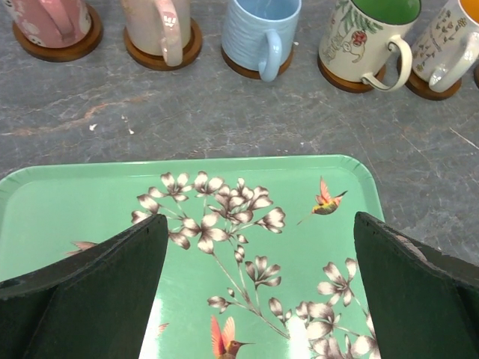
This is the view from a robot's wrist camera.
Robot self-check: advance 30 cm in gripper direction; still short of the tray at 38,194? (Y/N)
=> N
Give the lateral move that would center the gripper on the tray at 38,194. Give it in centimeters. Use a full sentence.
=> To line the gripper up with the tray at 38,194, it needs to move 25.1 cm to the left.
